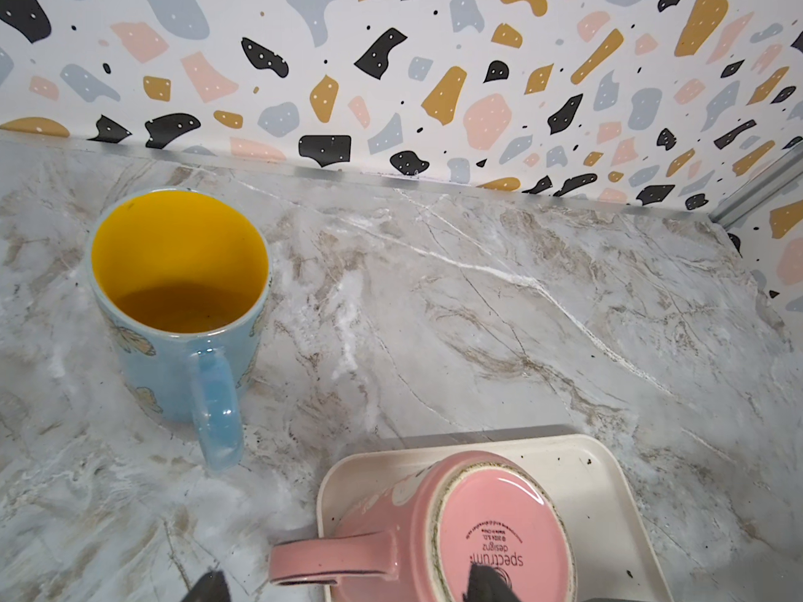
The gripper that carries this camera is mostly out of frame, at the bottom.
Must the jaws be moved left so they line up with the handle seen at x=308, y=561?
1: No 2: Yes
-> 2: Yes
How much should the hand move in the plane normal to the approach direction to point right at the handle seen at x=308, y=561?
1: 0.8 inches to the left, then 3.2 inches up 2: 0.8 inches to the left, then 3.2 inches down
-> 2: 0.8 inches to the left, then 3.2 inches down
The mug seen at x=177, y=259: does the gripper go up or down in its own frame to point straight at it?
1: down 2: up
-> 2: up
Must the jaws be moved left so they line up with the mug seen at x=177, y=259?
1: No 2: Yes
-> 2: Yes
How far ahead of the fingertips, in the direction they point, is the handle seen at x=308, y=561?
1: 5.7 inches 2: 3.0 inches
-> 2: 3.0 inches
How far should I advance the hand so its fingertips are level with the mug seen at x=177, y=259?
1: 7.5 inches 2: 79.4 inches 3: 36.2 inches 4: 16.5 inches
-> 1: 7.5 inches
